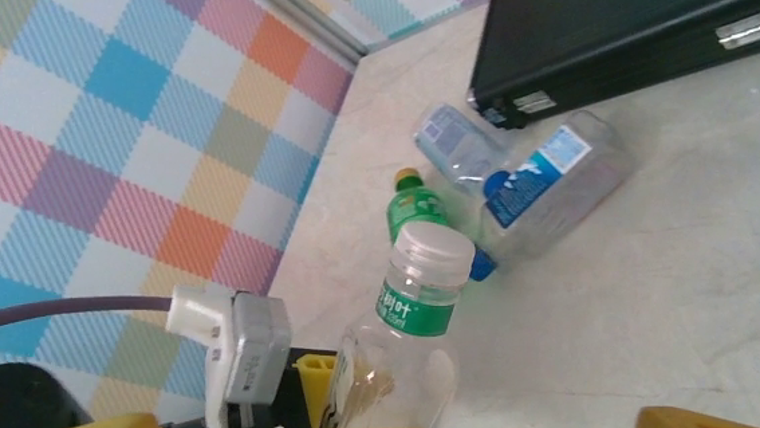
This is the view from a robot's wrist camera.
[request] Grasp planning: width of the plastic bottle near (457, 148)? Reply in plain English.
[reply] Close to 5.6 cm.
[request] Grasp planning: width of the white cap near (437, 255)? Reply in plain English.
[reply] It's about 3.9 cm across.
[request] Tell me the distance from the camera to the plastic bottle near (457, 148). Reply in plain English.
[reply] Maybe 50.1 cm.
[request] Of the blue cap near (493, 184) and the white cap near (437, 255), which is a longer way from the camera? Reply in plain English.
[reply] the blue cap
